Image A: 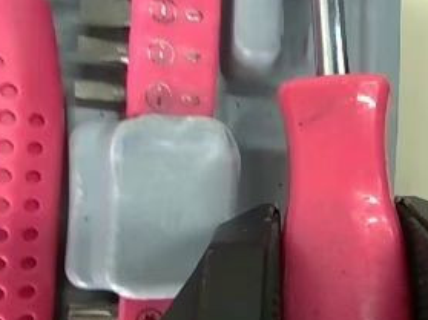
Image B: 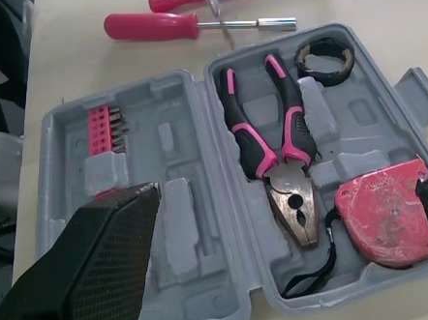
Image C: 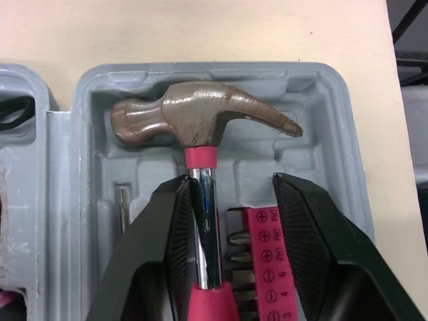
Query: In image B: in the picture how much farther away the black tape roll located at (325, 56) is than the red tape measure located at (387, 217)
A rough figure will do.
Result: 90 mm
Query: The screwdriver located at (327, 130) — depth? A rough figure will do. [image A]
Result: 91 mm
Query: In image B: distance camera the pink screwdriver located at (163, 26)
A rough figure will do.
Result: 351 mm
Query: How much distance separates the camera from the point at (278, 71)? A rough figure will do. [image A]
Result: 121 mm
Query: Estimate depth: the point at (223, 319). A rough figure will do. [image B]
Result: 195 mm
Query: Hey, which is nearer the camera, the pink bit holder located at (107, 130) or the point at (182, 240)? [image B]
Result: The point at (182, 240)
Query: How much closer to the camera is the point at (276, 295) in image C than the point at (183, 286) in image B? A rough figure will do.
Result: 118 mm
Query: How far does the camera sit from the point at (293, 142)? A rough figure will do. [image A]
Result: 94 mm
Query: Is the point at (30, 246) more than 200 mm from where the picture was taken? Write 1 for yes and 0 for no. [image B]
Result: 1
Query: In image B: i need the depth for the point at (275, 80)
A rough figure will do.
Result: 278 mm
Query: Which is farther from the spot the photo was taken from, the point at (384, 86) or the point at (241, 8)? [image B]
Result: The point at (241, 8)
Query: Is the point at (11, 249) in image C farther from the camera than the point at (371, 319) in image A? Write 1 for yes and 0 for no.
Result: 1
